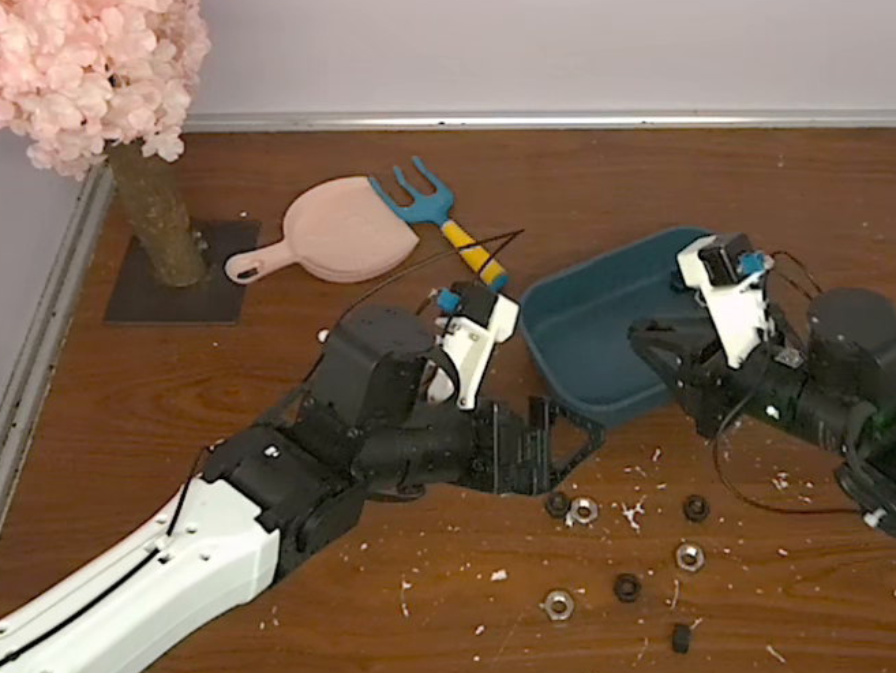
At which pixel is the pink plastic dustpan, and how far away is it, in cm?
(337, 230), 113.5 cm
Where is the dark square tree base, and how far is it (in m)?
(217, 296), 1.073 m
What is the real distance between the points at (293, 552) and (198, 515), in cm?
6.6
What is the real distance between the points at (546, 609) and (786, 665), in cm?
20.6
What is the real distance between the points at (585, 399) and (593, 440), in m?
0.188
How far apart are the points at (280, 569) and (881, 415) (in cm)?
37.9
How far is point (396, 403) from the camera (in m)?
0.631
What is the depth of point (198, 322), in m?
1.059
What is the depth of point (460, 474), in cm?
69.6
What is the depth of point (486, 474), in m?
0.685
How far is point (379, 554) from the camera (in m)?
0.894
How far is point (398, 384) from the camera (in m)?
0.624
